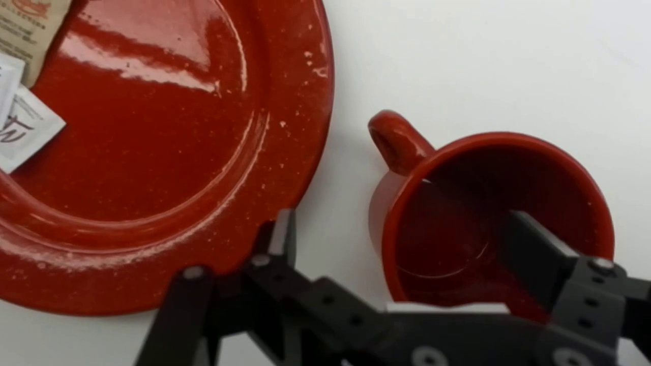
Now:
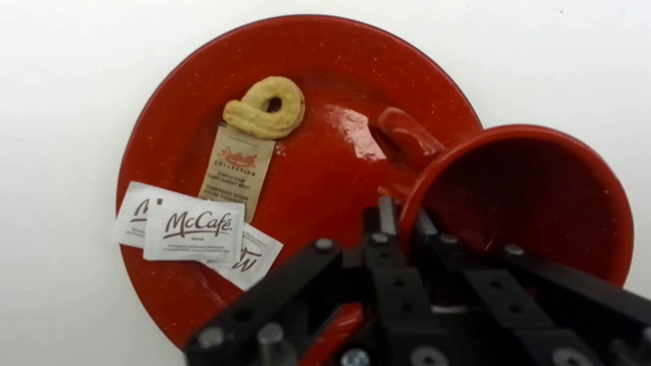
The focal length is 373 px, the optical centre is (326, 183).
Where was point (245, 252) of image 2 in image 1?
[13, 121]
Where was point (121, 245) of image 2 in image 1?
out of view
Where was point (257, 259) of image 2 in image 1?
[27, 133]
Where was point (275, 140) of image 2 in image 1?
out of view
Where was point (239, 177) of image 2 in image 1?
[25, 27]
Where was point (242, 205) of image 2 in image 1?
[22, 63]
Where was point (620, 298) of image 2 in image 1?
on the gripper
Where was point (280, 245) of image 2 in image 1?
[63, 123]
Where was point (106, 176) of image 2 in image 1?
out of view
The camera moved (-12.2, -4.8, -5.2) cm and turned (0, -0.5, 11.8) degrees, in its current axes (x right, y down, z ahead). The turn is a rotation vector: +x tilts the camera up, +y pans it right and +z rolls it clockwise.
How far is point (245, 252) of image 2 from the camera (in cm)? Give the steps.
Same point in image 1: (13, 121)
Lens distortion: small
Without the rotation = (13, 121) rotated by (0, 0.5, -11.8) degrees = (12, 186)
Parallax in x = 12 - 245 = -233 px
Pixels from centre = 12 - 326 = -314 px
Depth = (focal length × move right - pixels from centre × move ahead) / parallax = (373 × (-12.2) - (-314) × (-5.2)) / (-233) = (-4550.6 - 1632.8) / (-233) = -6183.4 / (-233) = 26.5 cm
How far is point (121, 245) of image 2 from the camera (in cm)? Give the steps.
Same point in image 1: out of view, so can't triangulate
Depth by eye ≈ 25.0 cm
